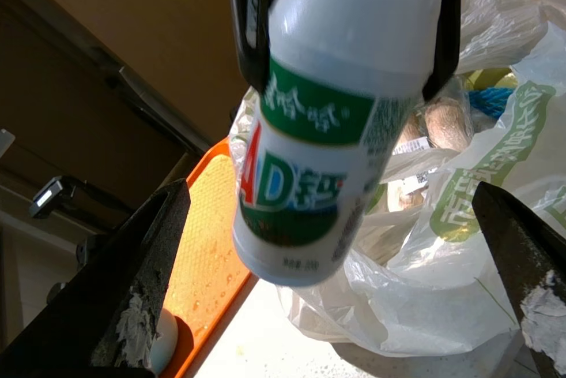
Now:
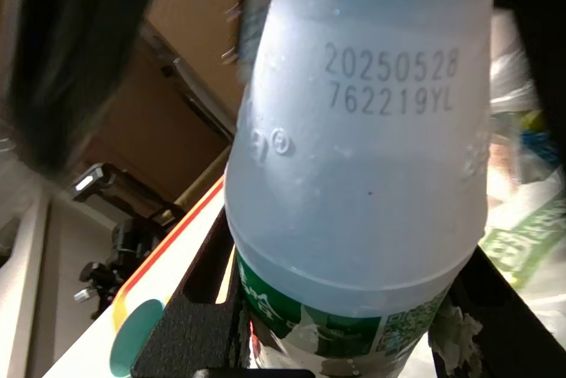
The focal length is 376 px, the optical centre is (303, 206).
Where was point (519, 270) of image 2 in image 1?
hidden
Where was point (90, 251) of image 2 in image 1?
[53, 276]
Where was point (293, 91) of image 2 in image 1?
out of view
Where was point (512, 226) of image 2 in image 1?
[472, 166]
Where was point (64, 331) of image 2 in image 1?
hidden
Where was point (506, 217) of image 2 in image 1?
[466, 161]
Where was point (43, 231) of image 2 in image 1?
out of view
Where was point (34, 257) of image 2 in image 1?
out of view
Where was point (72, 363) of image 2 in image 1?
out of view
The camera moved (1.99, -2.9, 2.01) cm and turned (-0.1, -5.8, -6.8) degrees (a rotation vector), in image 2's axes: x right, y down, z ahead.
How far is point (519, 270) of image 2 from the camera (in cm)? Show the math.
In image 1: hidden, so can't triangulate
Estimated depth ≈ 23.6 cm
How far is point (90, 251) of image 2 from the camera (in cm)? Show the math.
In image 1: (53, 276)
Lens distortion: small
With the camera's turn undone = (53, 276) rotated by (0.1, 5.8, 6.8) degrees = (99, 245)
Shift in x = 99 - 90 = 9 px, too small to triangulate
Estimated depth ≈ 181.5 cm
